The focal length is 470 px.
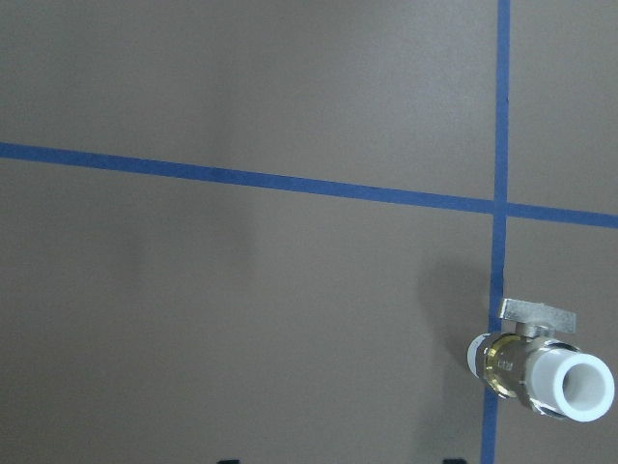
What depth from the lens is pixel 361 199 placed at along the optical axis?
33.7cm

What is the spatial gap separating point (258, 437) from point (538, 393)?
17.9 centimetres

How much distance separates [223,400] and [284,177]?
156mm

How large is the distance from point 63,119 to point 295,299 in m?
0.20

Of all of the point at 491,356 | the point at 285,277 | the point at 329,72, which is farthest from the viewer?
the point at 329,72

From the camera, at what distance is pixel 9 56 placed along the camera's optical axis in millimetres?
321

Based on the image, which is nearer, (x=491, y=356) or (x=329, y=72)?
(x=491, y=356)

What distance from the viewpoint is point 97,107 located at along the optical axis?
0.32 metres

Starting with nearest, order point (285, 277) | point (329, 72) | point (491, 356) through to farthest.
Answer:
point (491, 356)
point (285, 277)
point (329, 72)

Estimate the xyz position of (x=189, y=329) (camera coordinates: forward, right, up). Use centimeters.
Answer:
(31.3, -10.6, -6.5)

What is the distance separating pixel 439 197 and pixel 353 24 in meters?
0.14

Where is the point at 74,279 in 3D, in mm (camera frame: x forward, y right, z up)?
(309, -181, -32)

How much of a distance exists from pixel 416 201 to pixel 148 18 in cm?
23.2

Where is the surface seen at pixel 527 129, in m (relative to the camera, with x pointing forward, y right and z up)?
(0.360, 0.135, 0.078)

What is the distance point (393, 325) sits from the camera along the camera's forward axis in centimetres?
33.0

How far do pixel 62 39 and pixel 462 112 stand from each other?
0.949 feet

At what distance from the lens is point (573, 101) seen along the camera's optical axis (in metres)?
0.37

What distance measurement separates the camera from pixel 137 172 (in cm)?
32.1

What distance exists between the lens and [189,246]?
0.32 meters

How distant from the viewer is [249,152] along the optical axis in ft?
1.09

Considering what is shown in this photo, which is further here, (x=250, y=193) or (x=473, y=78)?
(x=473, y=78)

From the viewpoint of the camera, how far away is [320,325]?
32.4 centimetres
